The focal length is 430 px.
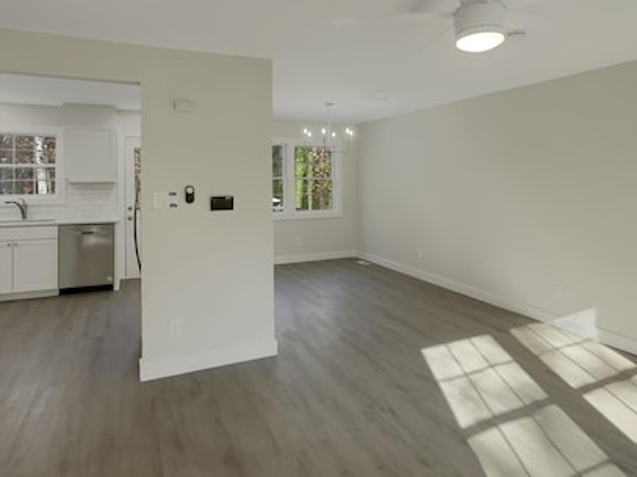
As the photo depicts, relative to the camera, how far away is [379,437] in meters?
2.60

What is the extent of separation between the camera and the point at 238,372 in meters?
3.47

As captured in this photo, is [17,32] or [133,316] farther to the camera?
[133,316]

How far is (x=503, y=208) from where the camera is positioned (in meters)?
4.87

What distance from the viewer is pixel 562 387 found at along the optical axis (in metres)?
3.11

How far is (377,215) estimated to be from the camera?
7.32 meters

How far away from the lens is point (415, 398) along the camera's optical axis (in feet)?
9.94

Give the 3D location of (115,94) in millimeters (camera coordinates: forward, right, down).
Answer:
(5168, -2439, -1756)

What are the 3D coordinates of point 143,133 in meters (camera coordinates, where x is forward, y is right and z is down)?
(3.19, -1.29, -0.79)

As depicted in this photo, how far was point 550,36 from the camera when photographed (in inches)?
114

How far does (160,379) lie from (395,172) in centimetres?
471

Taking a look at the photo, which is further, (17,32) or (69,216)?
(69,216)

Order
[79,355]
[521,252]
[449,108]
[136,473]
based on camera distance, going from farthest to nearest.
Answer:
1. [449,108]
2. [521,252]
3. [79,355]
4. [136,473]

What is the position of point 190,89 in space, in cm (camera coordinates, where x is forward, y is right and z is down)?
(327, -98, -116)

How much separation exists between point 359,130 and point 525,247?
3.94 meters

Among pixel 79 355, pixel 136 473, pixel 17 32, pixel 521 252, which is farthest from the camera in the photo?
pixel 521 252

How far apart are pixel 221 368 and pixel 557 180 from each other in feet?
12.0

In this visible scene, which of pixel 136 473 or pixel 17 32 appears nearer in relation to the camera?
pixel 136 473

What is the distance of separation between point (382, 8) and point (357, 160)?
5375 mm

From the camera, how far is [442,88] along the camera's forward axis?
183 inches

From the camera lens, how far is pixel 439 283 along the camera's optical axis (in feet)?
19.8

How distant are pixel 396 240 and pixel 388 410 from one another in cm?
423

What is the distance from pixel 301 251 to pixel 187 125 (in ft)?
14.7
